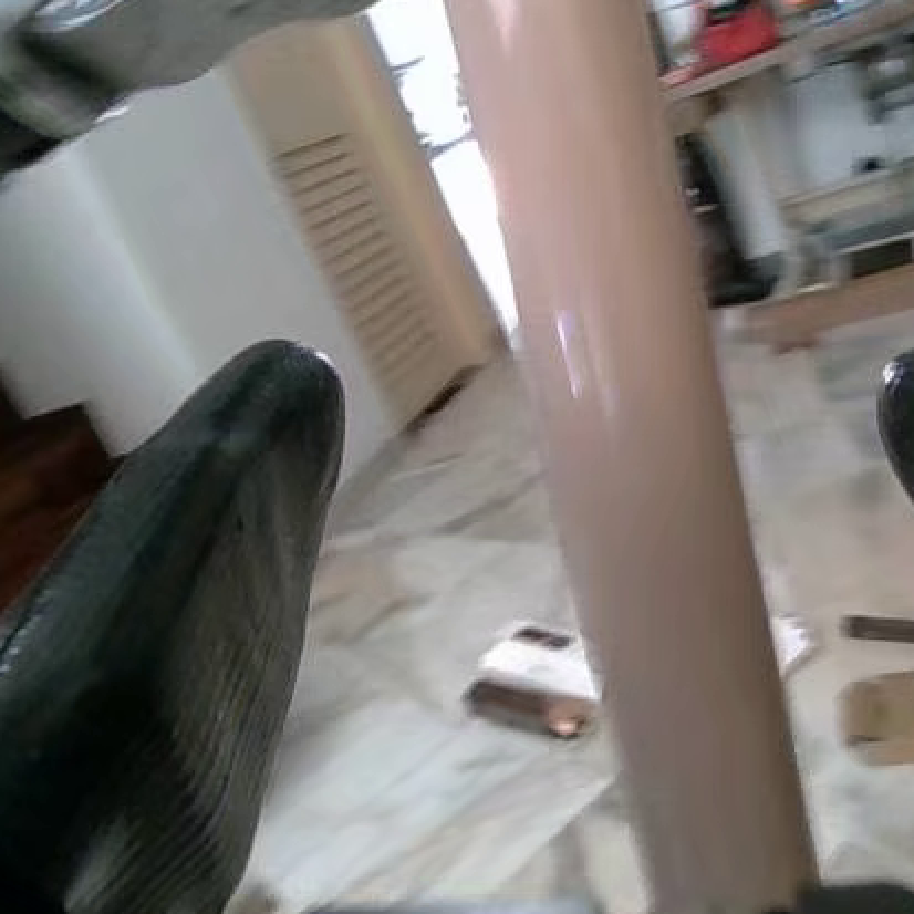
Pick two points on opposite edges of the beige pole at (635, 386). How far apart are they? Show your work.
True span ≈ 1.7 cm
Edges: (536, 409), (715, 368)
Apparent span = sqrt((715 - 536)^2 + (409 - 368)^2) = 184 px
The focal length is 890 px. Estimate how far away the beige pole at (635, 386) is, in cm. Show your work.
Distance = focal length * true span / apparent span = 890 * 1.7 / 184 = 8.2 cm
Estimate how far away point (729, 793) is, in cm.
7.9
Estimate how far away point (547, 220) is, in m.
0.079
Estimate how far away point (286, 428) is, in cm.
8.0
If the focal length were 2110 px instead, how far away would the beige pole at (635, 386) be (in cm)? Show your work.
Distance = focal length * true span / apparent span = 2110 * 1.7 / 184 = 19.5 cm
